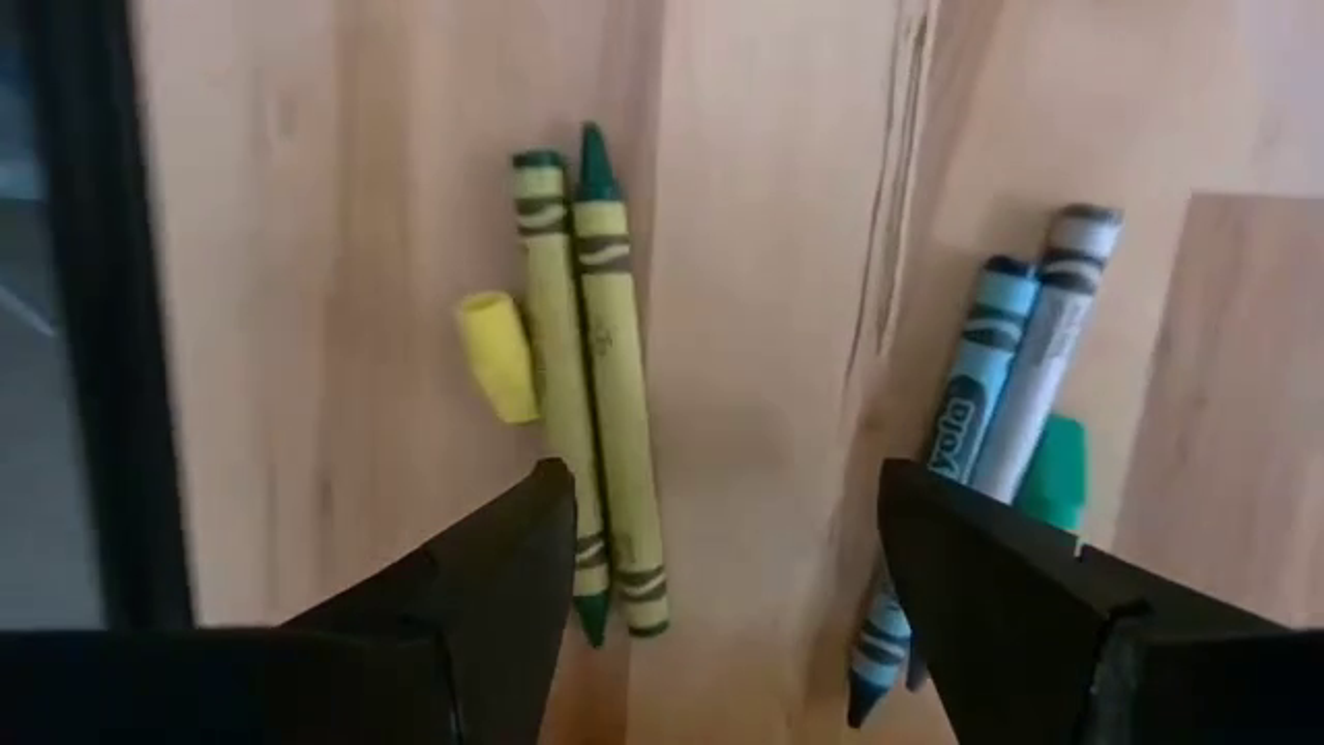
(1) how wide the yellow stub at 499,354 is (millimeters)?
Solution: Around 10 millimeters, I'd say.
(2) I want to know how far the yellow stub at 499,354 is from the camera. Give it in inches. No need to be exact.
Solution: Its depth is about 5 inches.
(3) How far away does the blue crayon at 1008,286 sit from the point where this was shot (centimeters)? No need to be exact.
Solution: 11 centimeters or so.
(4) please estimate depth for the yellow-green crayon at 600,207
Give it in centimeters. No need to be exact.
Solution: 11 centimeters, roughly.
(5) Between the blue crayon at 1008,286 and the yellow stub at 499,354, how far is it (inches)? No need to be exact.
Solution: I get 3 inches.
